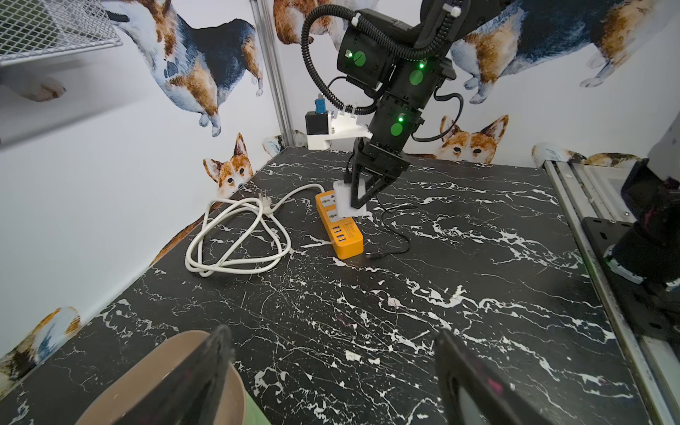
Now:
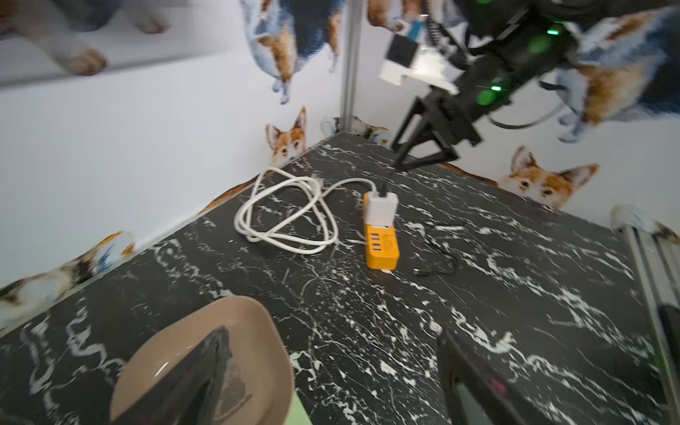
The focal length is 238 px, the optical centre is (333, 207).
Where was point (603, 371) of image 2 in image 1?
[544, 292]
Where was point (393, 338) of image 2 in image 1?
[355, 325]
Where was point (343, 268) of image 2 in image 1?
[300, 274]
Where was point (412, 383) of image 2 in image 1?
[377, 361]
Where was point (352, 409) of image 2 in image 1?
[322, 407]
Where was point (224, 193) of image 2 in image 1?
[173, 237]
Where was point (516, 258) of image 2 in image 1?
[458, 216]
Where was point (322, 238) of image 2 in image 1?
[276, 252]
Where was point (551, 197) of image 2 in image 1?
[482, 154]
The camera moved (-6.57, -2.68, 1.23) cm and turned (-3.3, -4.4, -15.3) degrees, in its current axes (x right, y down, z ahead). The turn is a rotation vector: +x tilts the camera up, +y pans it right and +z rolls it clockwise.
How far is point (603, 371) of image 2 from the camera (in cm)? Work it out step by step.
In image 1: (544, 292)
Lens distortion: small, but non-square pixels can throw off triangulation
Depth: about 30.9 cm
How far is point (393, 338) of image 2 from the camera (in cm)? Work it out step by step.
In image 1: (355, 325)
Lens distortion: small, but non-square pixels can throw off triangulation
Depth: about 32.6 cm
